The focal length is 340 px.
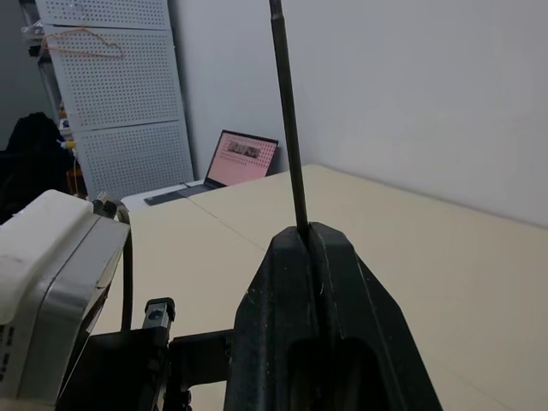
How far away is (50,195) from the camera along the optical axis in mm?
100

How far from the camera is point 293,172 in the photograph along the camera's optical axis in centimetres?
9.0

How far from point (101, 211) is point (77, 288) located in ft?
0.146

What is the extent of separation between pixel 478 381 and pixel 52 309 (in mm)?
337

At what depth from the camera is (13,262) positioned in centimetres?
7.6

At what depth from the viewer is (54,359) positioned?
0.081 meters

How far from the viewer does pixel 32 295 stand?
76 mm

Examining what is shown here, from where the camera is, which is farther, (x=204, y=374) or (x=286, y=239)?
(x=204, y=374)

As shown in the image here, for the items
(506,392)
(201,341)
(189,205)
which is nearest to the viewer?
(201,341)

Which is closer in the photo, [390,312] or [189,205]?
[390,312]

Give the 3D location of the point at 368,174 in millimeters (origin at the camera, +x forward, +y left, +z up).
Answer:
(791, -225, 78)

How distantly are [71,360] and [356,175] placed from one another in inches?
30.87

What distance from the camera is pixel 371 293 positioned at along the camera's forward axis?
67 mm

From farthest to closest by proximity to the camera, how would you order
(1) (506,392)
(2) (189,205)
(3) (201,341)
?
(2) (189,205) > (1) (506,392) > (3) (201,341)

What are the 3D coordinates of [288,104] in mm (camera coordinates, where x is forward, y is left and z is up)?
(83, -4, 25)

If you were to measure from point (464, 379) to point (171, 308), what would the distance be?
0.269 meters

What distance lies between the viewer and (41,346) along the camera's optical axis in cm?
7.8

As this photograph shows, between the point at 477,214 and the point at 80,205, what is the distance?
2.179ft

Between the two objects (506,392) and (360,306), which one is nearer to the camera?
(360,306)

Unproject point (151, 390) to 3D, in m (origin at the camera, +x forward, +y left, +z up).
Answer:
(0.104, 0.038, -0.057)

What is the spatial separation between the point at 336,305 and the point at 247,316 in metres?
0.017

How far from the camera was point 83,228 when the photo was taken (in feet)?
0.324

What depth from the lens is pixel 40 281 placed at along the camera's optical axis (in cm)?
7.8
